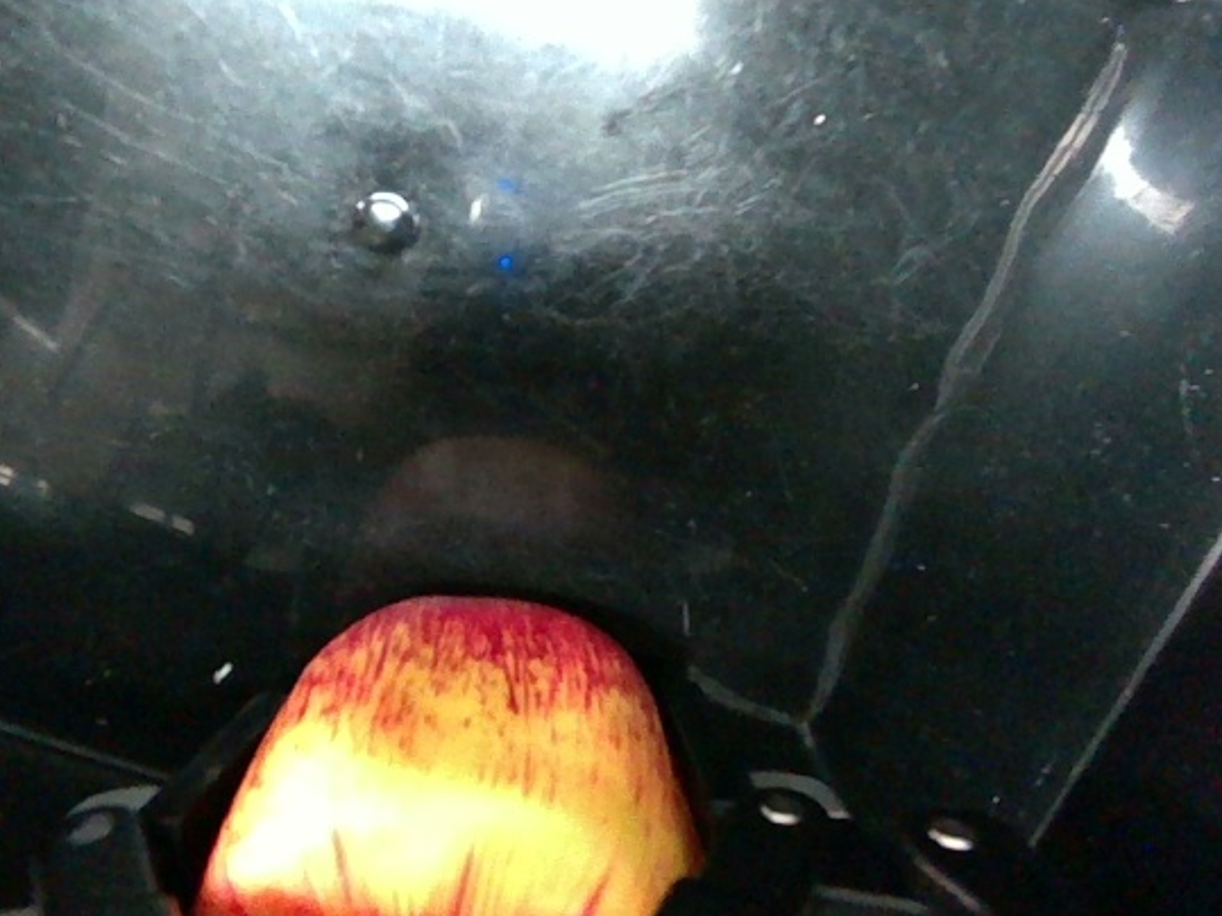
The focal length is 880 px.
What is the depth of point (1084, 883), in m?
0.152
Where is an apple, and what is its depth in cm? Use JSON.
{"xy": [465, 762], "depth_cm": 10.6}
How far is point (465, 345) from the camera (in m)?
0.140
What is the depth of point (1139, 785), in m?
0.149
